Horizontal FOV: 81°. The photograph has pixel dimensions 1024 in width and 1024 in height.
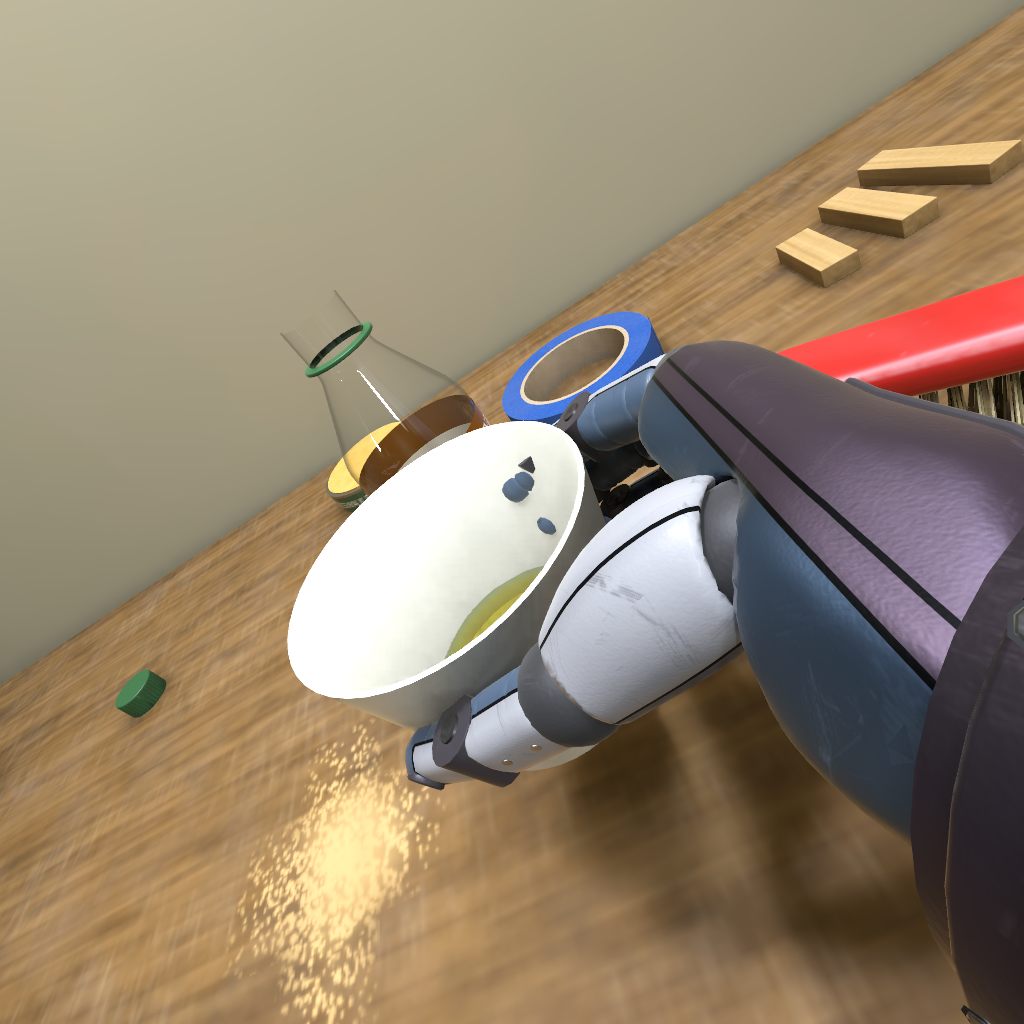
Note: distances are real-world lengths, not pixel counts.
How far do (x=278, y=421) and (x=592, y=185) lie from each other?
359 mm

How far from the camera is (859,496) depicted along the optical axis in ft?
0.194

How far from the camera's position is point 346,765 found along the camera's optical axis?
294 millimetres

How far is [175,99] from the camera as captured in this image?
0.436 m

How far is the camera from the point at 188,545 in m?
0.641

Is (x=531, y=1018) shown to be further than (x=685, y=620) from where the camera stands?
Yes

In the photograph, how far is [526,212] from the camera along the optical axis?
1.691ft

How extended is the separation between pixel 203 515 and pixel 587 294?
0.448 metres

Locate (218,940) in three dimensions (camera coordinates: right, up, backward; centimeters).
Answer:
(-12.8, -18.7, -26.2)

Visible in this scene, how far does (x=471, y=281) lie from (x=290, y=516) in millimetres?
272

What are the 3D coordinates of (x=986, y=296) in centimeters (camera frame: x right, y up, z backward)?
(15.5, 7.0, -19.6)

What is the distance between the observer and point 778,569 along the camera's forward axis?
0.062 meters

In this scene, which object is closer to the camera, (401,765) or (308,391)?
(401,765)

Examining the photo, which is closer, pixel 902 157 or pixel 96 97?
pixel 902 157

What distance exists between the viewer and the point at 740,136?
51.0 centimetres

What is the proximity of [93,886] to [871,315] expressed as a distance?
0.527 m

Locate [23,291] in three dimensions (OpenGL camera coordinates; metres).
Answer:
(-0.397, 0.179, -0.487)

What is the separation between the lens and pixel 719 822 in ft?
0.618

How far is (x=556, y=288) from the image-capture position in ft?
1.821

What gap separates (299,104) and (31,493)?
1.445ft

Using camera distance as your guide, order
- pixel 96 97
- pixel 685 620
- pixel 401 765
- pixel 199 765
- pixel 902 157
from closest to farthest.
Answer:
pixel 685 620 < pixel 401 765 < pixel 199 765 < pixel 902 157 < pixel 96 97

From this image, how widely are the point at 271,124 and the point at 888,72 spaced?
1.655ft

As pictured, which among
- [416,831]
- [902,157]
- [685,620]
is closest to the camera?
[685,620]
